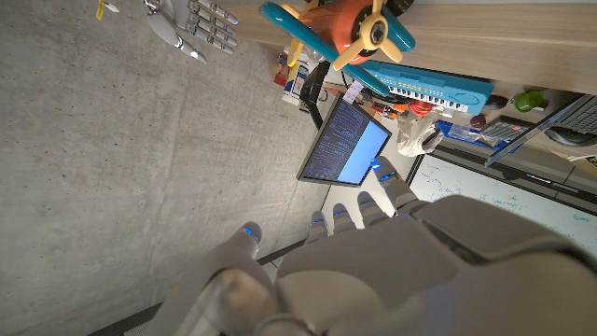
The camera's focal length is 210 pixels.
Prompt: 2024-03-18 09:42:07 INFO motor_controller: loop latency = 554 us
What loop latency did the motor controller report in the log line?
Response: 554 us

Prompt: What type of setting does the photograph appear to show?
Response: An indoor workspace or laboratory

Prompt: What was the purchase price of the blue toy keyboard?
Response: The photograph does not show what the keyboard cost.

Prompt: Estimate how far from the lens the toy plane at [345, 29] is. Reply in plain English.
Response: The range from the camera to the toy plane at [345, 29] is 0.270 m.

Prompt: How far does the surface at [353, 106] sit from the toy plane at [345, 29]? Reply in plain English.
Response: The distance of the toy plane at [345, 29] from the surface at [353, 106] is about 0.633 m.

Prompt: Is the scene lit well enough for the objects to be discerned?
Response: Yes, it is adequately lit

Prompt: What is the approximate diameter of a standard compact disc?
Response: About 12 centimetres

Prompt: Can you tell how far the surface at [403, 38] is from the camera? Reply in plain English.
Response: The surface at [403, 38] appears at a camera distance of 0.330 m.

